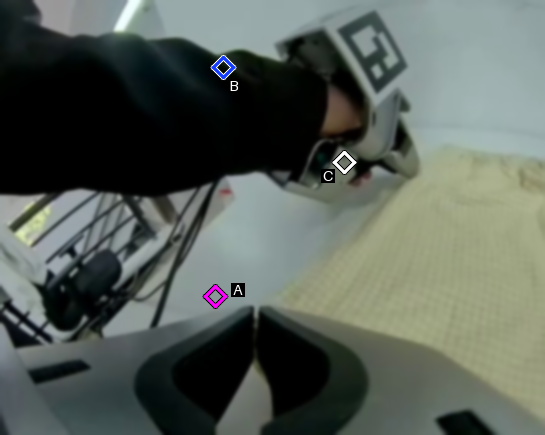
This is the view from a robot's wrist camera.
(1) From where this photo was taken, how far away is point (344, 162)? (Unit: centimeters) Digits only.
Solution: 15.9
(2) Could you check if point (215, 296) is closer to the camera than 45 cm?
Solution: Yes.
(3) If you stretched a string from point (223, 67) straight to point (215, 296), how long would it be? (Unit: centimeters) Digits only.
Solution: 21.2
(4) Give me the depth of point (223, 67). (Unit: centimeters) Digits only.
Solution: 8.7
